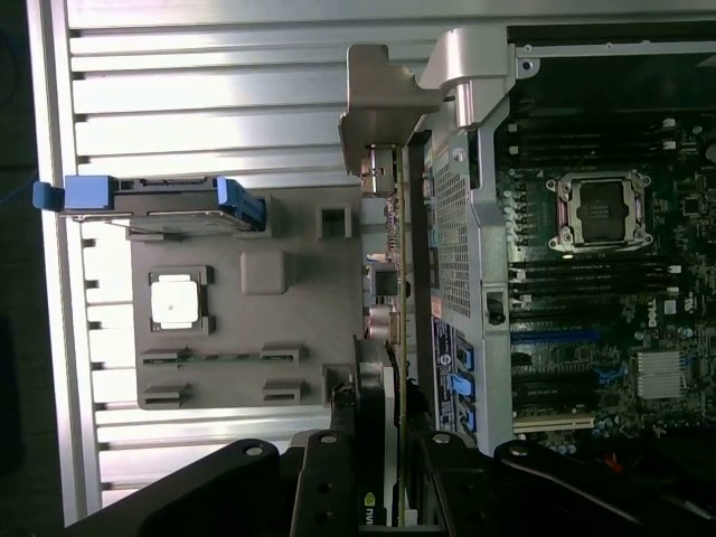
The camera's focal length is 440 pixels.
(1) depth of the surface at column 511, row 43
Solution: 26.2 cm
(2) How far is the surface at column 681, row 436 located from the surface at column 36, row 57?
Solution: 71.7 cm
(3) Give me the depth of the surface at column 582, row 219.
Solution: 41.4 cm
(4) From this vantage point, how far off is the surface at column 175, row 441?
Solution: 43.2 cm
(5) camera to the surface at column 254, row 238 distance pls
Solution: 42.1 cm
